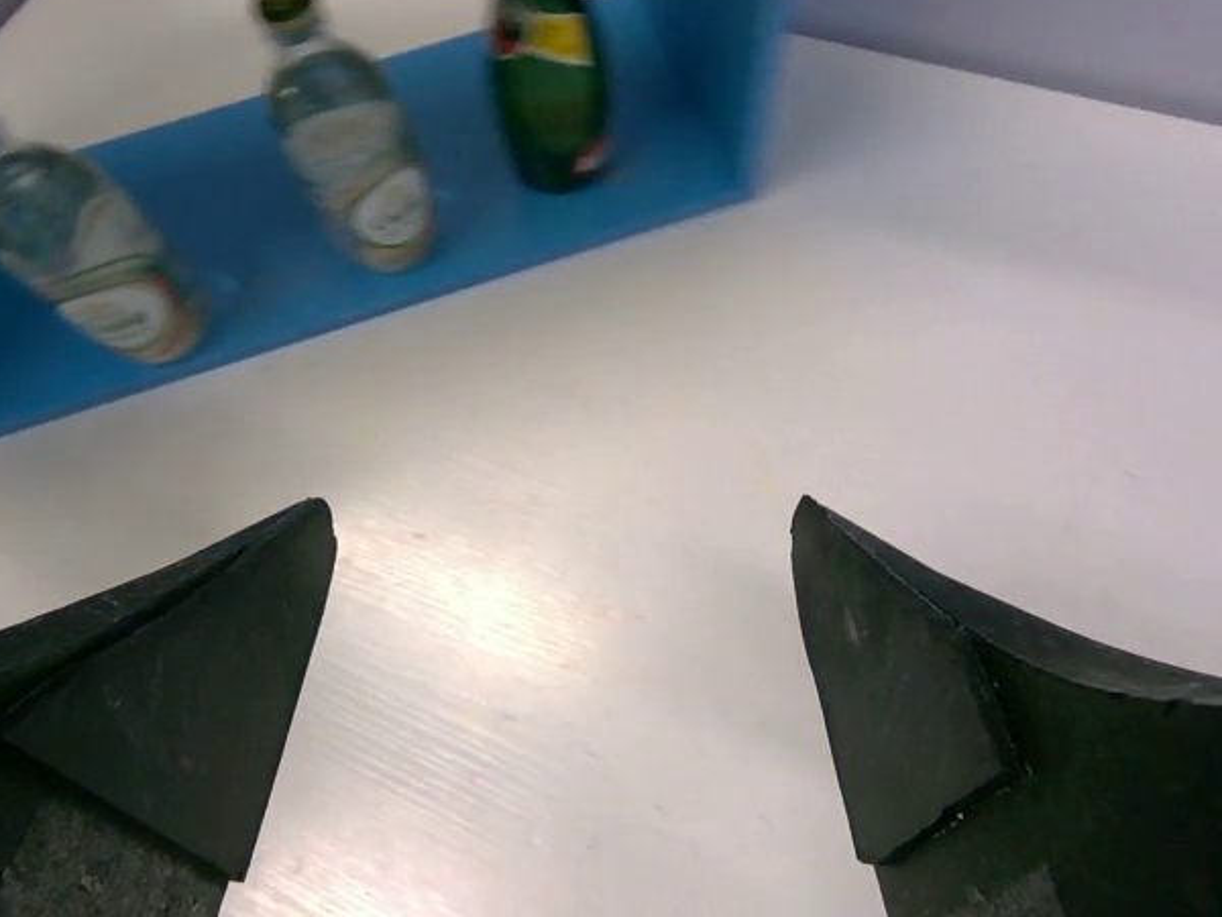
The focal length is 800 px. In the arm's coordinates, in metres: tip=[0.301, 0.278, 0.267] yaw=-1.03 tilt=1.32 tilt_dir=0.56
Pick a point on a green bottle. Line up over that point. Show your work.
Green bottle: at (550, 66)
Spot straight below the gripper: (633, 695)
Offset right in the picture ≈ -0.030 m
Offset up in the picture ≈ 0.292 m
Picture right, in the arm's axes = (cos(yaw), sin(yaw)) = (cos(-1.03), sin(-1.03)) = (0.515, -0.857)
Picture up, in the arm's axes = (-sin(yaw), cos(yaw)) = (0.857, 0.515)
Move = offset right * picture right + offset up * picture up = -0.030 * (0.515, -0.857) + 0.292 * (0.857, 0.515) = (0.235, 0.176) m
Target = tip + move = (0.301, 0.278) + (0.235, 0.176) = (0.536, 0.454) m
Length of the move = sqrt(0.235^2 + 0.176^2) = 0.294 m
Lined up before moving (within 0.02 m)? 0.294 >= 0.02, so no
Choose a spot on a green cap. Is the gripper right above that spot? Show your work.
Green cap: at (282, 1)
Spot straight below the gripper: (633, 695)
Offset right in the picture ≈ -0.134 m
Offset up in the picture ≈ 0.260 m
Picture right, in the arm's axes = (cos(yaw), sin(yaw)) = (cos(-1.03), sin(-1.03)) = (0.515, -0.857)
Picture up, in the arm's axes = (-sin(yaw), cos(yaw)) = (0.857, 0.515)
Move = offset right * picture right + offset up * picture up = -0.134 * (0.515, -0.857) + 0.260 * (0.857, 0.515) = (0.154, 0.249) m
Target = tip + move = (0.301, 0.278) + (0.154, 0.249) = (0.455, 0.527) m
Length of the move = sqrt(0.154^2 + 0.249^2) = 0.293 m
Lined up (within 0.02 m)? 0.293 >= 0.02, so no
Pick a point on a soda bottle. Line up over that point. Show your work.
Soda bottle: at (337, 117)
Spot straight below the gripper: (633, 695)
Offset right in the picture ≈ -0.128 m
Offset up in the picture ≈ 0.245 m
Picture right, in the arm's axes = (cos(yaw), sin(yaw)) = (cos(-1.03), sin(-1.03)) = (0.515, -0.857)
Picture up, in the arm's axes = (-sin(yaw), cos(yaw)) = (0.857, 0.515)
Move = offset right * picture right + offset up * picture up = -0.128 * (0.515, -0.857) + 0.245 * (0.857, 0.515) = (0.144, 0.236) m
Target = tip + move = (0.301, 0.278) + (0.144, 0.236) = (0.445, 0.514) m
Length of the move = sqrt(0.144^2 + 0.236^2) = 0.276 m
Lined up before moving (within 0.02 m)? 0.276 >= 0.02, so no
